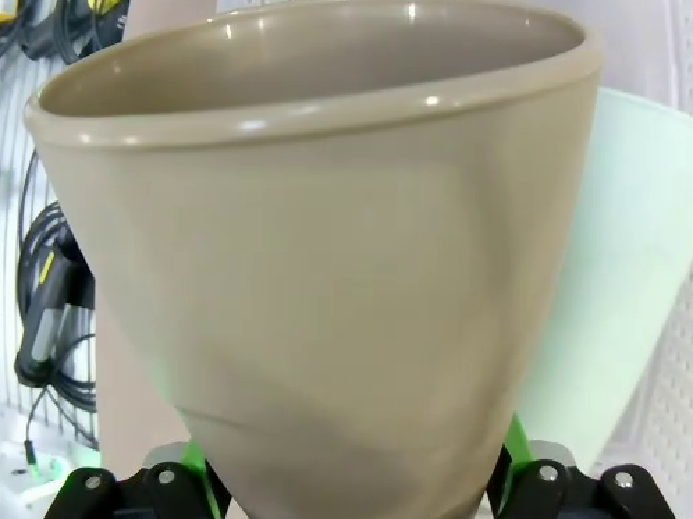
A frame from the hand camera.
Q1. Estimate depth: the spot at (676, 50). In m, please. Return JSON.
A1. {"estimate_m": 0.20}

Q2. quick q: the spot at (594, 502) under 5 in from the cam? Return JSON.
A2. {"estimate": true}

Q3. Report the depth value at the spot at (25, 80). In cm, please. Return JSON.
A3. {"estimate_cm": 55}

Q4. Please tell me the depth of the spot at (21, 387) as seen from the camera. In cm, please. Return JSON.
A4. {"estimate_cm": 56}

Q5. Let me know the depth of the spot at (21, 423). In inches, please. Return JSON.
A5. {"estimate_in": 21}

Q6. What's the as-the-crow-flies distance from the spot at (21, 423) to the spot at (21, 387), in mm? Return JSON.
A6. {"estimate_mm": 49}

